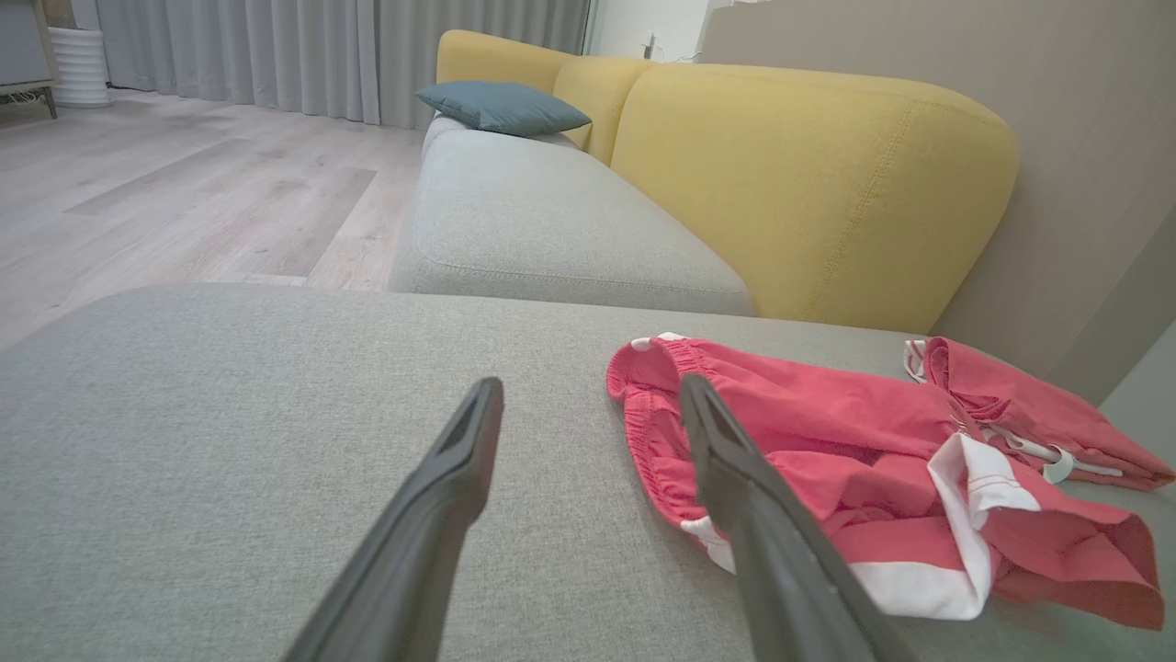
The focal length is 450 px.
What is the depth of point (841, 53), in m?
1.043
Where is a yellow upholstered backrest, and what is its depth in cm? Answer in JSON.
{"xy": [834, 176], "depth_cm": 65.3}
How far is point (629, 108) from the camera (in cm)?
145.7
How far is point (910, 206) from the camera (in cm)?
62.5
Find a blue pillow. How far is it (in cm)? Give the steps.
Location: (512, 108)
Edges: (417, 92), (590, 122)
Size in the image = sqrt((590 - 417)^2 + (122 - 92)^2) = 176 px
True size: about 66.3 cm
Depth = focal length * true size / size in the image = 450 * 66.3 / 176 = 169.5 cm
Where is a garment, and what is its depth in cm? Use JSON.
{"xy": [953, 530], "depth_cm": 22.0}
